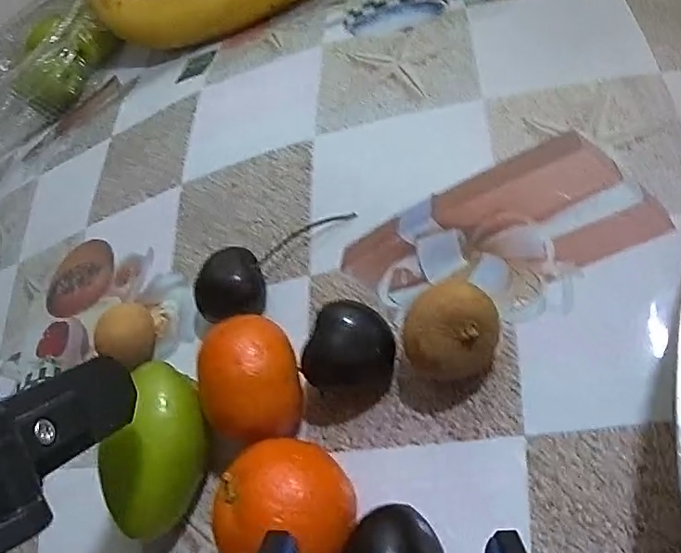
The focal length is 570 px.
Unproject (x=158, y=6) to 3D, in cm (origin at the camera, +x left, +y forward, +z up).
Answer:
(10.8, 30.0, 16.5)

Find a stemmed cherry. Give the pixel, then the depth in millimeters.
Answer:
(227, 285), 189 millimeters

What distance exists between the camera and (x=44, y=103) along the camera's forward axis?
35.7 centimetres

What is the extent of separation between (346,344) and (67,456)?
79mm

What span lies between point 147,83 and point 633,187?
0.277 meters

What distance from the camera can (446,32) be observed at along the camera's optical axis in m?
0.227

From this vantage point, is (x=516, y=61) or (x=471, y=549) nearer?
(x=471, y=549)

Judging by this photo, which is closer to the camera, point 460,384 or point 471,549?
point 471,549

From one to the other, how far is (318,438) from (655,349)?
10.3cm

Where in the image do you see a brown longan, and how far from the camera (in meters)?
[452,331], 0.142 meters

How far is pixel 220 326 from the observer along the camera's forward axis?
16.3cm

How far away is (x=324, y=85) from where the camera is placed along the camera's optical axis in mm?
240

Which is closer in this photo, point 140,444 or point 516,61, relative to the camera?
point 140,444

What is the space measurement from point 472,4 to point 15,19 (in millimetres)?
422

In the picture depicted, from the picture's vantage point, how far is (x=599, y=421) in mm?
135

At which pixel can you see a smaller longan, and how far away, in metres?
(126, 331), 0.204 metres

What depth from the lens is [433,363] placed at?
14.4 centimetres

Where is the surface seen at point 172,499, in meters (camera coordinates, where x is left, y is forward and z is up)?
(0.053, 0.160, -0.066)

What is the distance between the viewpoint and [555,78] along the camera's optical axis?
0.631 feet

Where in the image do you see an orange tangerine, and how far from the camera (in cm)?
(283, 500), 12.8 cm

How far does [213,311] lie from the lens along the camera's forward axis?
193 millimetres
